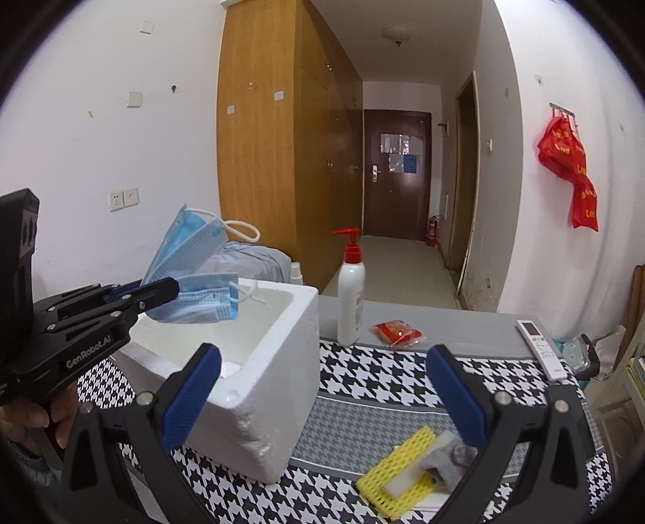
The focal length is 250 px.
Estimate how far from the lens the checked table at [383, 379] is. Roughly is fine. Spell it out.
Thirty-four centimetres.
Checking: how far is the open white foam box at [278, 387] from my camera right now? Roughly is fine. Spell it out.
Eighteen centimetres.
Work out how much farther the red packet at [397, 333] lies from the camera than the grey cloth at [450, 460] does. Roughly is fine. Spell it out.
Twenty-five centimetres.
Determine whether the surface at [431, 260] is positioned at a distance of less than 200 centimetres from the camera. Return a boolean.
False
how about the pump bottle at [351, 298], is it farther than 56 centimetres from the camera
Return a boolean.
False
